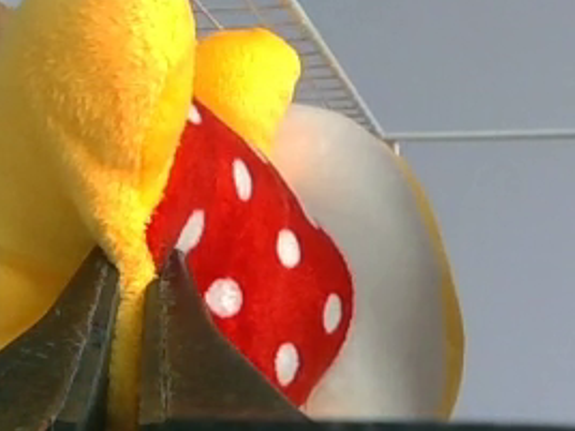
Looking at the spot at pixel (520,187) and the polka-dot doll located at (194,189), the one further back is the spot at pixel (520,187).
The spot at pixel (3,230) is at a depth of 13.2 cm.
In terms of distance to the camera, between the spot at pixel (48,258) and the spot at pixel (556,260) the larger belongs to the spot at pixel (556,260).
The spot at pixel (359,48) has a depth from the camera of 55.6 cm.
